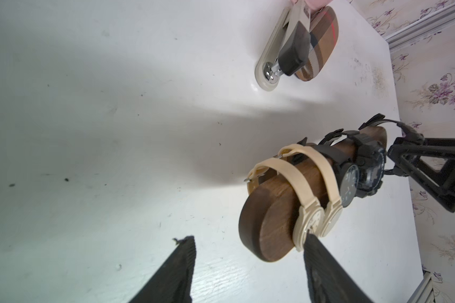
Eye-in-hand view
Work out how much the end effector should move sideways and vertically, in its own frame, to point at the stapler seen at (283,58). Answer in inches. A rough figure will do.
right 1 inch and up 3 inches
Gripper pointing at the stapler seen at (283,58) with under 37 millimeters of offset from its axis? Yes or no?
no
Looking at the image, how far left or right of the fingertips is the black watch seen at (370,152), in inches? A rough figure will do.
right 5 inches
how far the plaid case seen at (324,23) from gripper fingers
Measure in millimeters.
about 322 millimeters
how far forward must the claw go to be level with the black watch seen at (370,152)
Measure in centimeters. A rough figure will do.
about 10 centimeters
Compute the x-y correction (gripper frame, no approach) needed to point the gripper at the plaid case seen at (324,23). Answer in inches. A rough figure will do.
right 5 inches and up 5 inches
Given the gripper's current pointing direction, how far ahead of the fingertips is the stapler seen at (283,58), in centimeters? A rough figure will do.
about 16 centimeters
